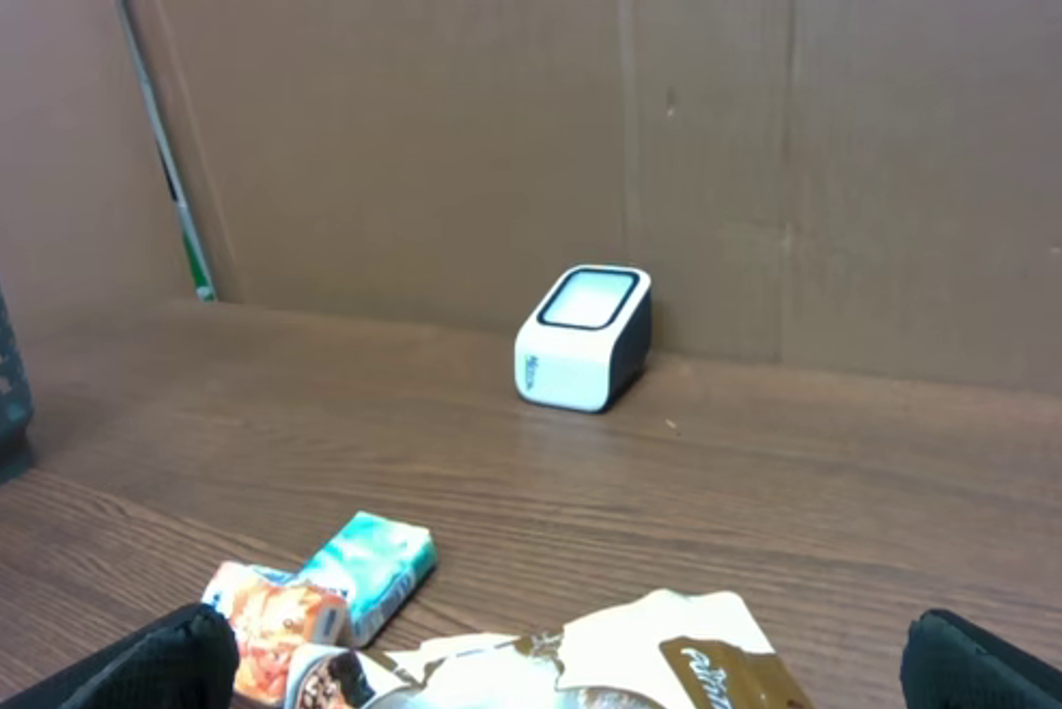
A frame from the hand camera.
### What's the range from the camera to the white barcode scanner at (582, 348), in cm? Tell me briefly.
Looking through the camera, the white barcode scanner at (582, 348) is about 56 centimeters away.

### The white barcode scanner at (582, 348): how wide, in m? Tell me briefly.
The white barcode scanner at (582, 348) has a width of 0.12 meters.

